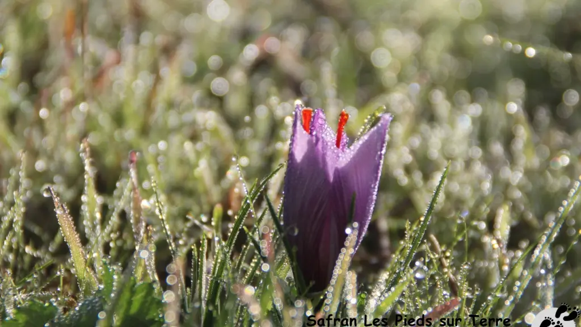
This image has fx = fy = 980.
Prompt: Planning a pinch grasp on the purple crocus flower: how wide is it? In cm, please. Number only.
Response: 2.0

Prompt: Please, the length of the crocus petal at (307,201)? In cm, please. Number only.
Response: 3.8

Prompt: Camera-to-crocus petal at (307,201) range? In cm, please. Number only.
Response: 21.3

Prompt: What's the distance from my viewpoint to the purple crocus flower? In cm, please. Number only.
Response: 21.1

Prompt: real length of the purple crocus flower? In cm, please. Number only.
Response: 4.0

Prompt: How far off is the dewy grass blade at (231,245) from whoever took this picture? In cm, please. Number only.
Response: 22.6

